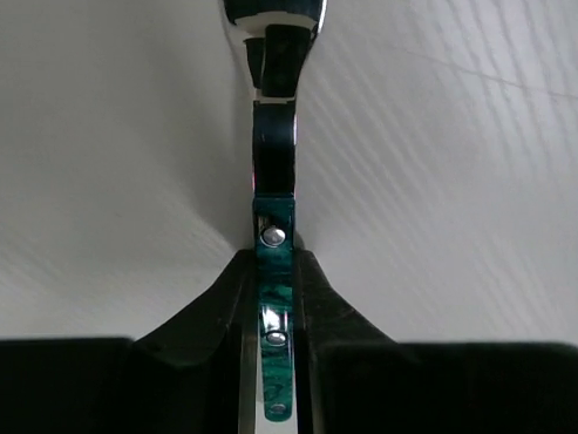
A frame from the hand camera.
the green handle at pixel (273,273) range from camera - 136 millimeters
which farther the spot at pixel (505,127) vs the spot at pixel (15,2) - The spot at pixel (505,127)
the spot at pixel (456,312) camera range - 171 millimeters
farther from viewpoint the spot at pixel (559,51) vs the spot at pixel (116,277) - The spot at pixel (116,277)
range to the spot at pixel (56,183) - 133 millimeters
